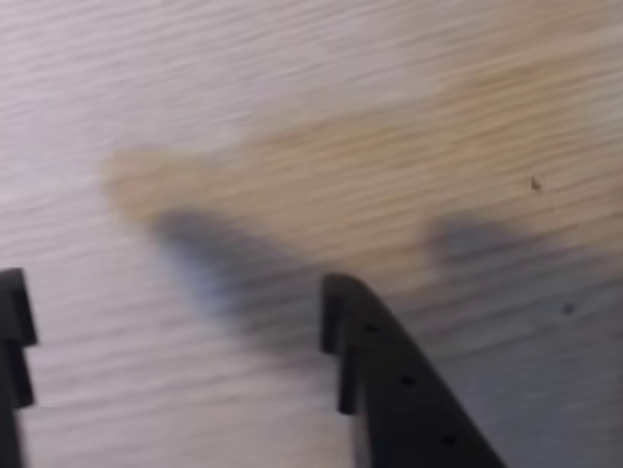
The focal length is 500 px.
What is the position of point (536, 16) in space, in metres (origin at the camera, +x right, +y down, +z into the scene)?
(0.072, -0.070, 0.176)

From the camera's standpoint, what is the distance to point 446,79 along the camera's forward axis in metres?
0.173

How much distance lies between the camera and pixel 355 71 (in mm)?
170

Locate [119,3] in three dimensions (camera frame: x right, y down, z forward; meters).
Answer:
(-0.063, -0.076, 0.162)

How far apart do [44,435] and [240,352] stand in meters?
0.073

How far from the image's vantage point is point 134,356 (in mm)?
165

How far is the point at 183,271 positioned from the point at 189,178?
0.102 ft

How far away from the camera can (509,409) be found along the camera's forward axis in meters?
0.173

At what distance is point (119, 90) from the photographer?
16.2 cm

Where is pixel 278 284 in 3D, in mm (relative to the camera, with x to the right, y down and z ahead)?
(-11, 17, 167)

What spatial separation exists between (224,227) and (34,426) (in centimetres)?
9.4

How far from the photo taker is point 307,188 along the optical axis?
16.8cm

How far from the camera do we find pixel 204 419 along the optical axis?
0.165 metres

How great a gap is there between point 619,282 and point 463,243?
2.03 inches

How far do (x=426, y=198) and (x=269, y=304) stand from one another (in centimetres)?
6.2

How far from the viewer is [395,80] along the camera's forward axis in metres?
0.171

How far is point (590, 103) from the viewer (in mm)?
177

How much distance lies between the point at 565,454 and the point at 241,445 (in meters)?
0.106
